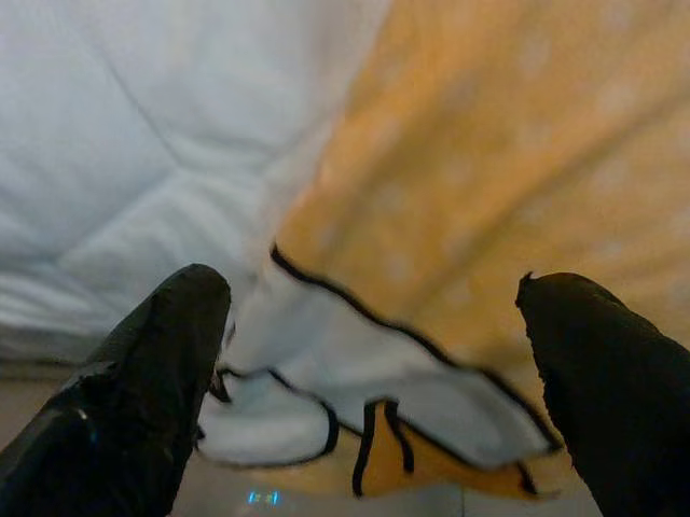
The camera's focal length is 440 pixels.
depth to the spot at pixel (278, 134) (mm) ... 196
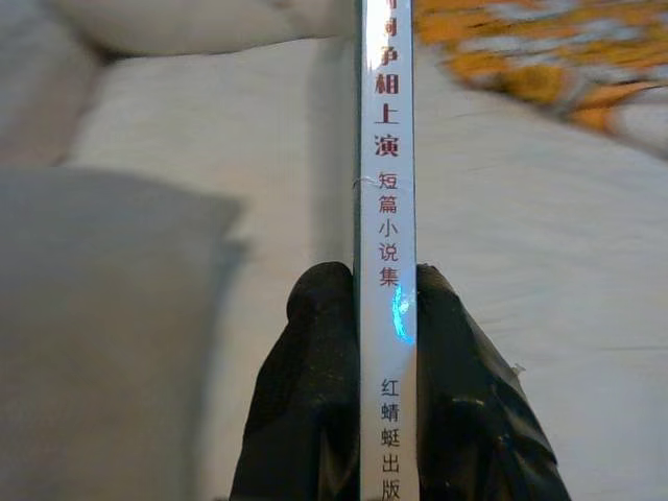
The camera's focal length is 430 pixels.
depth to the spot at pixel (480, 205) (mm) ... 500
